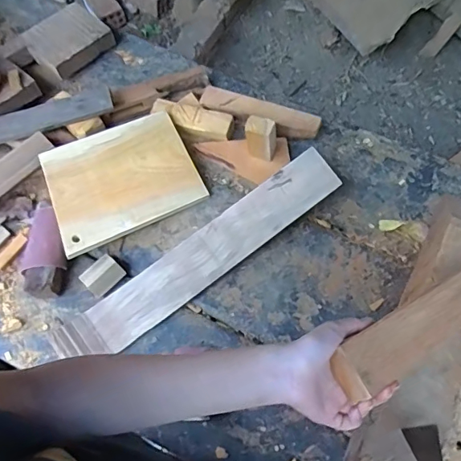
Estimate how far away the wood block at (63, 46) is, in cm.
93.9
